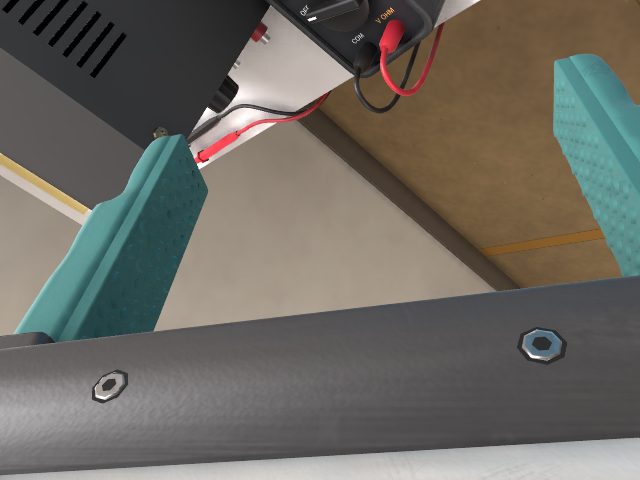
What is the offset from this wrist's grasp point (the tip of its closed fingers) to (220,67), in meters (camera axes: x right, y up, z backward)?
(-0.065, 0.064, -0.151)

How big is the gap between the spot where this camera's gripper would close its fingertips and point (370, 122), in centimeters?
150.0

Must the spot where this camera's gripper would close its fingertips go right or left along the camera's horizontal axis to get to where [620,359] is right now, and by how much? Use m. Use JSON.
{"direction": "right", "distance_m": 0.018}

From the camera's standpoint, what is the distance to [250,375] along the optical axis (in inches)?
2.54

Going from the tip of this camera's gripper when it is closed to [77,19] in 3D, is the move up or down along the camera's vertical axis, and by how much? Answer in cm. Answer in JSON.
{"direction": "up", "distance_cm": 7.3}

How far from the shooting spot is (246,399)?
0.062 m

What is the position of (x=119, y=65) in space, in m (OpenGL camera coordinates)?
(-0.096, 0.083, -0.267)

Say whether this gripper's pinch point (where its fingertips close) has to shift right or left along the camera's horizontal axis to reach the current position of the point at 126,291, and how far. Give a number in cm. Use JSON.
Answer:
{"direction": "left", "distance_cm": 5.1}

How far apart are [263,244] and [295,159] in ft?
0.893

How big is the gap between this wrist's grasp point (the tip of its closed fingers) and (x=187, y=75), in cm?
16.9

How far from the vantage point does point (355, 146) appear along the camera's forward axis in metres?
1.707

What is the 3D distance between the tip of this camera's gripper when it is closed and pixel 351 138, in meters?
1.580

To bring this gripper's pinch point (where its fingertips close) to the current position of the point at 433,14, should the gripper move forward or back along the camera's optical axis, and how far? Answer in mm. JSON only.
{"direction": "forward", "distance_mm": 138}

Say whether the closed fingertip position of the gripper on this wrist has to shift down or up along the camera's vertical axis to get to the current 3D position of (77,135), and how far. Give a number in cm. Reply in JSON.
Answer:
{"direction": "up", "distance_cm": 2.4}

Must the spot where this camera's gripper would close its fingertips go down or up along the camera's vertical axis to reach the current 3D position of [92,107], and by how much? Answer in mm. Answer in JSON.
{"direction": "up", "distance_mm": 32}

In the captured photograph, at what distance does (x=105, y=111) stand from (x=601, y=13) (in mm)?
1106

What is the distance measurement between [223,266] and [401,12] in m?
1.154

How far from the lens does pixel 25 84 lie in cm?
25.7

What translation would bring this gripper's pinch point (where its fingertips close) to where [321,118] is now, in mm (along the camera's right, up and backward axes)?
(-7, 328, -1494)

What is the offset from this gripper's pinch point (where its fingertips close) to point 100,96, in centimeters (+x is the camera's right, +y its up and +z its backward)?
(-11.3, 3.8, -11.0)
